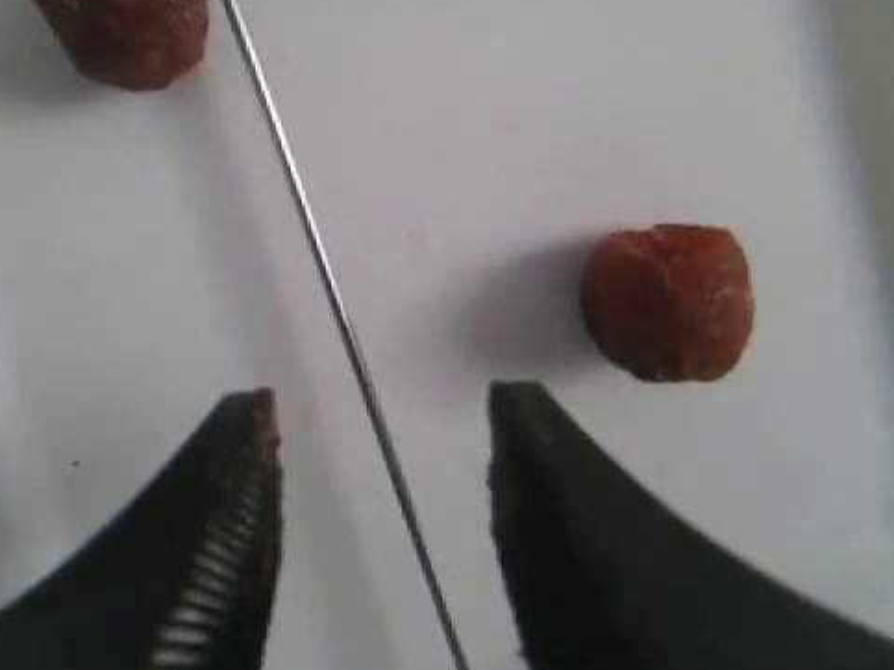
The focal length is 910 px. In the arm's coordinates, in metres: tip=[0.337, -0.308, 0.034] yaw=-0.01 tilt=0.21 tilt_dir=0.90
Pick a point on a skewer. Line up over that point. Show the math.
Skewer: at (304, 206)
Spot straight below the gripper: (343, 339)
Error right in the image ~ -0.006 m
Error up in the image ~ 0.024 m
Image right, in the arm's axes = (cos(yaw), sin(yaw)) = (cos(-0.01), sin(-0.01)) = (1.000, -0.010)
Image up, in the arm's axes = (-sin(yaw), cos(yaw)) = (0.010, 1.000)
Move = error right * image right + error up * image up = -0.006 * (1.000, -0.010) + 0.024 * (0.010, 1.000) = (-0.006, 0.024) m
New position = tip + move = (0.337, -0.308) + (-0.006, 0.024) = (0.331, -0.284) m
Distance to move = sqrt((-0.006)**2 + 0.024**2) = 0.025 m
Lined up to begin with (within 0.02 m)? 0.025 >= 0.02, so no
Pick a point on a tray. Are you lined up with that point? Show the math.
Tray: at (558, 32)
Spot straight below the gripper: (343, 339)
Error right in the image ~ 0.038 m
Error up in the image ~ 0.055 m
Image right, in the arm's axes = (cos(yaw), sin(yaw)) = (cos(-0.01), sin(-0.01)) = (1.000, -0.010)
Image up, in the arm's axes = (-sin(yaw), cos(yaw)) = (0.010, 1.000)
Move = error right * image right + error up * image up = 0.038 * (1.000, -0.010) + 0.055 * (0.010, 1.000) = (0.039, 0.055) m
New position = tip + move = (0.337, -0.308) + (0.039, 0.055) = (0.376, -0.253) m
Distance to move = sqrt(0.039**2 + 0.055**2) = 0.067 m
Lined up (within 0.02 m)? 0.067 >= 0.02, so no
